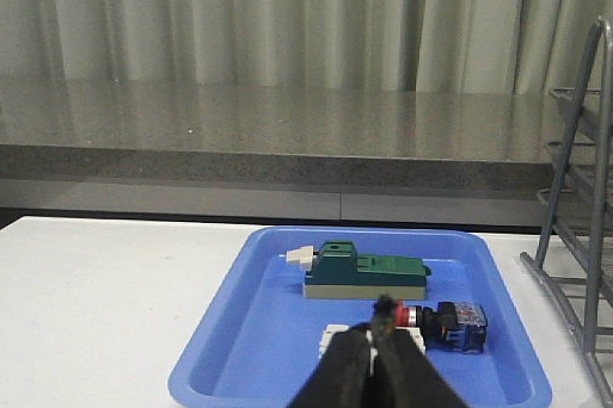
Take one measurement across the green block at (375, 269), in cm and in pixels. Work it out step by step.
True size ≈ 11.4 cm
Endpoints: (308, 269), (429, 269)
Apparent size = 429 - 308 = 121 px
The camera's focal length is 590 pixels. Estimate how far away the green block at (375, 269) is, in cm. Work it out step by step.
Depth = focal length · true size / apparent size = 590 · 11.4 / 121 = 55.6 cm
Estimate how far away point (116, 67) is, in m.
1.210
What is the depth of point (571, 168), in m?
0.529
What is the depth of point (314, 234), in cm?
63.8
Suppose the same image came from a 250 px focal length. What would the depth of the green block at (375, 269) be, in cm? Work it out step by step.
Depth = focal length · true size / apparent size = 250 · 11.4 / 121 = 23.6 cm
